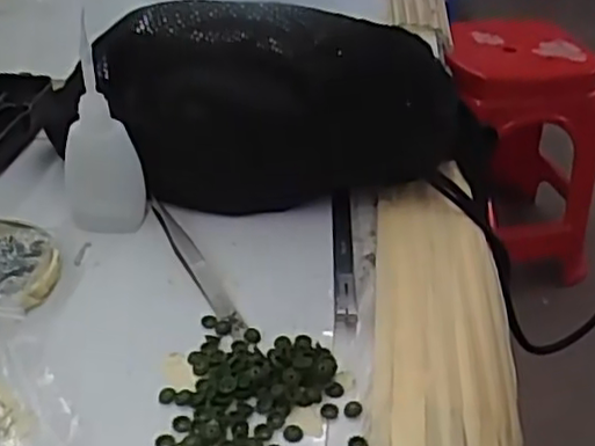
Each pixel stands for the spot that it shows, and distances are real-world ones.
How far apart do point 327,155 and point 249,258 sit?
0.274 ft

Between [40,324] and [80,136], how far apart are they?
107 millimetres

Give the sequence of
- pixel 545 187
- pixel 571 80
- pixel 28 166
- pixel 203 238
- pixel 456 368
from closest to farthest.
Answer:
1. pixel 456 368
2. pixel 203 238
3. pixel 28 166
4. pixel 571 80
5. pixel 545 187

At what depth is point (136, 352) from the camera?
0.36 m

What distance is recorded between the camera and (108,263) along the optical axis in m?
0.42

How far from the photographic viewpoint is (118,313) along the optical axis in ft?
1.26

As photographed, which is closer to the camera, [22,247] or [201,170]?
[22,247]

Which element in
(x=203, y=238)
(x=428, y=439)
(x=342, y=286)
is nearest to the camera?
(x=428, y=439)

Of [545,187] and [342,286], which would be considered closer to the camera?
[342,286]

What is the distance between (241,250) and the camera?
433mm

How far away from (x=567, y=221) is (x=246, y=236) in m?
1.28

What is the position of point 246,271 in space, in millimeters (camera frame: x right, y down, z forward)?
(-28, 27, 417)

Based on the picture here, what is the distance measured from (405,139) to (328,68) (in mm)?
69

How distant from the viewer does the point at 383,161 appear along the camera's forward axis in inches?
18.81

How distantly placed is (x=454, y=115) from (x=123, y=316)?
239mm

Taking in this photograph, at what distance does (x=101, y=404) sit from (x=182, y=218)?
0.479ft

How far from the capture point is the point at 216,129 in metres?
0.44

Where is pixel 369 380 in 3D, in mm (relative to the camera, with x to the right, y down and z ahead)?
(32, 71, 346)

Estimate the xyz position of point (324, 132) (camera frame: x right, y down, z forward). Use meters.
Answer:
(0.016, -0.053, 0.446)

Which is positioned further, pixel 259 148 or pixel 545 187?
pixel 545 187

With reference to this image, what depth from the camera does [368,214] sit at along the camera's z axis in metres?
0.46

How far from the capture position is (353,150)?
463 mm

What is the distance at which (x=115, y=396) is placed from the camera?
0.33 meters
